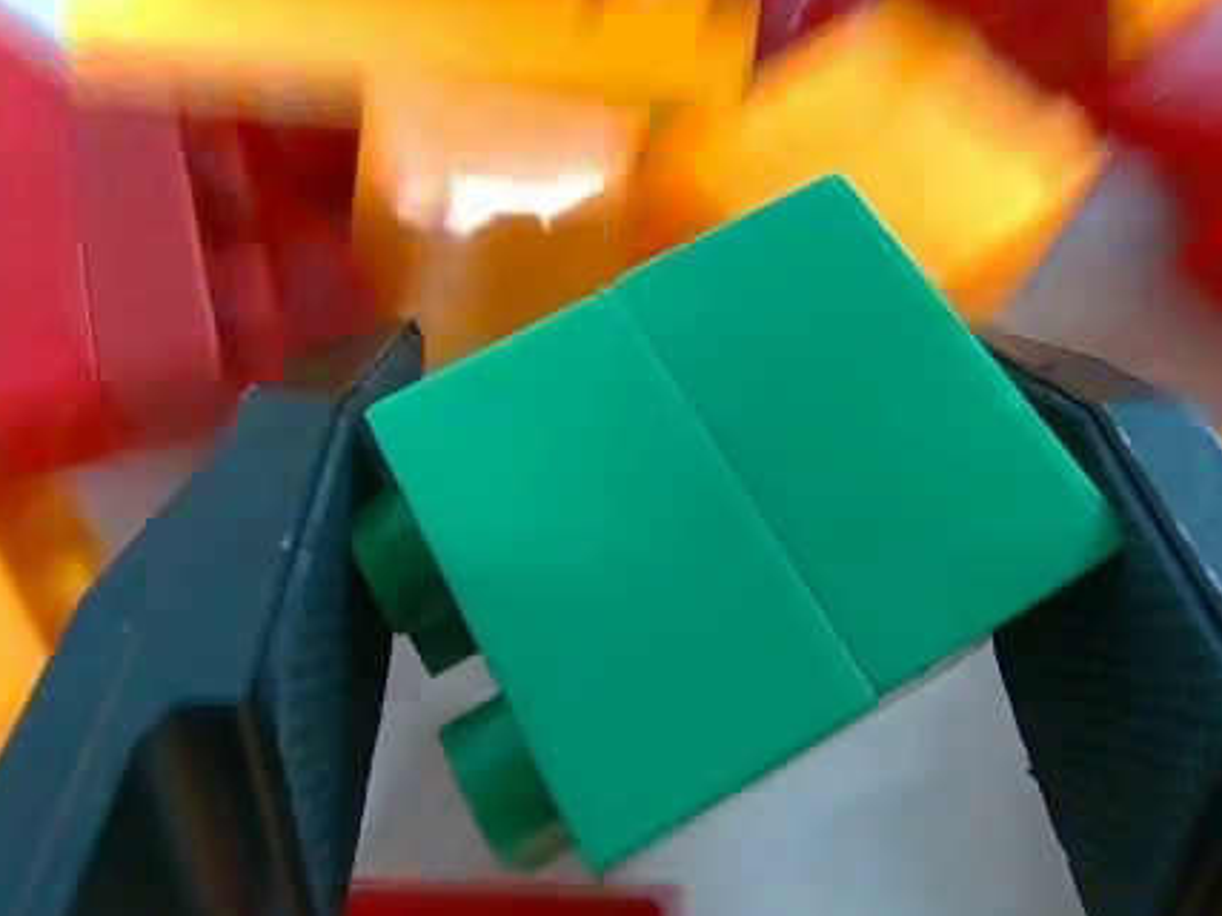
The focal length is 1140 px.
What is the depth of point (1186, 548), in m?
0.066
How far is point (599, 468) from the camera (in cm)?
7.4
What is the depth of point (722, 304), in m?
0.081
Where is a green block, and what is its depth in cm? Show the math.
Location: (920, 490)
Endpoints: (741, 221), (1005, 620)
Size in pixels = sqrt((1005 - 741)^2 + (620 - 221)^2) = 478 px
True size ≈ 3.3 cm
Distance from the camera = focal length * true size / size in pixels = 1140 * 3.3 / 478 = 7.9 cm
